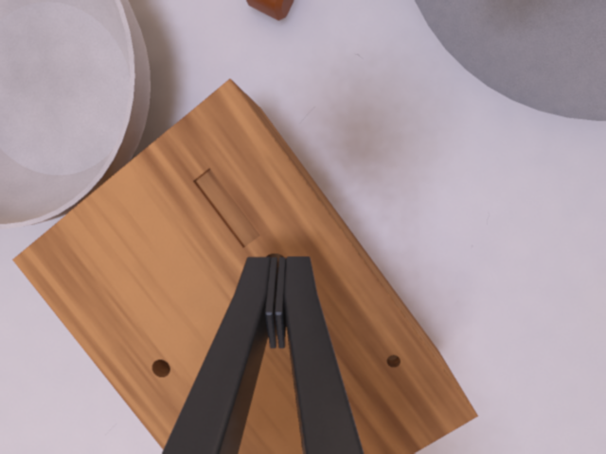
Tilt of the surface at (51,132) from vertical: 90 deg
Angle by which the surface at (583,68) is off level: 89 deg
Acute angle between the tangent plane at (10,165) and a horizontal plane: 37 deg
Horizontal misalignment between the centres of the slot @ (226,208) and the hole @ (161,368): 0.079 m
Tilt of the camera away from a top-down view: 9 deg
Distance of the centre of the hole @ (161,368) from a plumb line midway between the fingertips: 0.078 m
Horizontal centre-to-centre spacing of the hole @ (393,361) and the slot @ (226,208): 0.095 m
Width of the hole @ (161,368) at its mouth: 0.009 m
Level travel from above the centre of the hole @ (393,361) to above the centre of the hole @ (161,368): 0.103 m
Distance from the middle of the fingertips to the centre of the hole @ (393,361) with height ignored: 0.062 m
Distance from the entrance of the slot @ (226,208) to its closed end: 0.004 m
